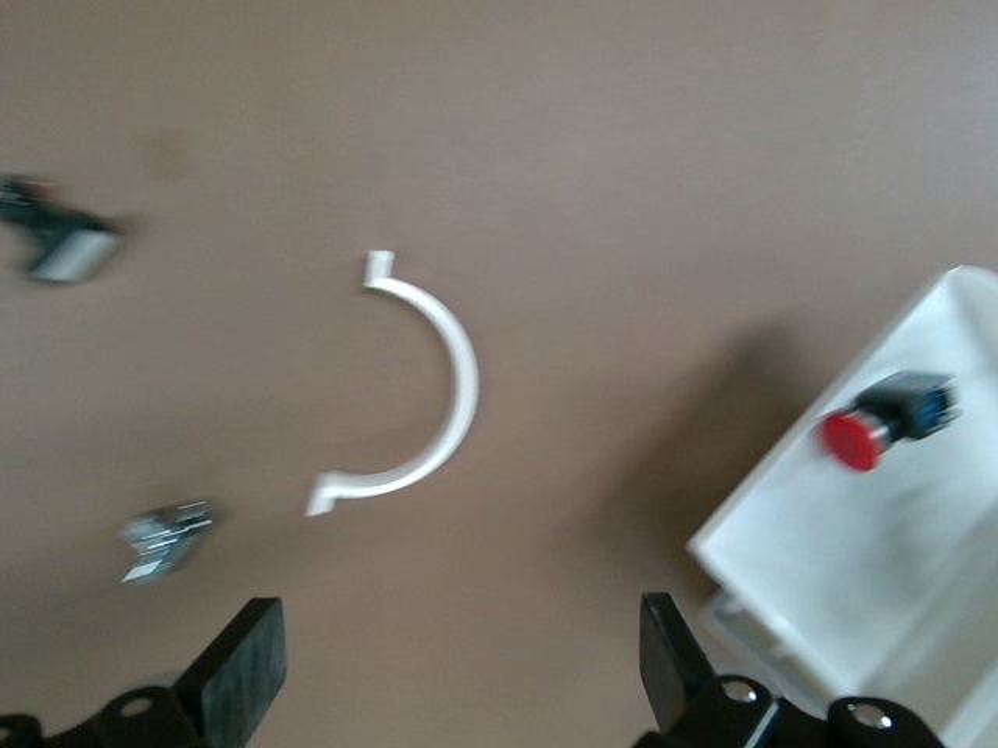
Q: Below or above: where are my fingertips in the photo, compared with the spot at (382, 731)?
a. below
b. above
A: b
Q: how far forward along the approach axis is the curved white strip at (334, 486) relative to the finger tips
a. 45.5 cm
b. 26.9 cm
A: b
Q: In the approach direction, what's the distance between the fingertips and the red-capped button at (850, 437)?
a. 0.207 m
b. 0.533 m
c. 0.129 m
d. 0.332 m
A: a
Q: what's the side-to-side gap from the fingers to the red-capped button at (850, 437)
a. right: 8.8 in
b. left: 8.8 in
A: a
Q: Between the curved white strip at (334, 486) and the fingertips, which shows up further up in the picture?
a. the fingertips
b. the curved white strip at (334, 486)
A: b
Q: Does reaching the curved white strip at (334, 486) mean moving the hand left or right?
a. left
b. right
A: a
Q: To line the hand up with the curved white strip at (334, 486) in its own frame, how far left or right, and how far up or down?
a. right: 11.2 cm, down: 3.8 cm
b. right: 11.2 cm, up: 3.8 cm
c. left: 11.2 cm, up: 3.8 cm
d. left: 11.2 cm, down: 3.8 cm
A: d
